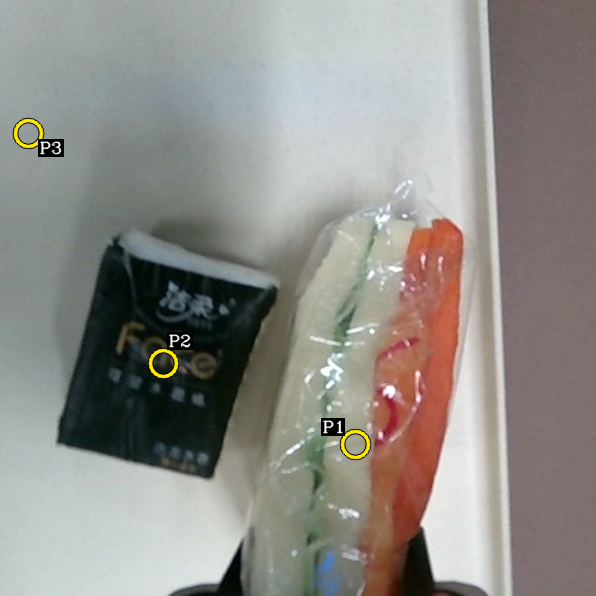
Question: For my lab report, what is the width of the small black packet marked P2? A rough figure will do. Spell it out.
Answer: fifty-one millimetres

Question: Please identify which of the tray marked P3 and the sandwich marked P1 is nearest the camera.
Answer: the sandwich

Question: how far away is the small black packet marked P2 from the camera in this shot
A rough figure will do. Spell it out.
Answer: one hundred eighty-four millimetres

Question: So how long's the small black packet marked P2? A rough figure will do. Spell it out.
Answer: seventy-two millimetres

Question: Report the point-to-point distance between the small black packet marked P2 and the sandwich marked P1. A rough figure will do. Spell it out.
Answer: seventy-eight millimetres

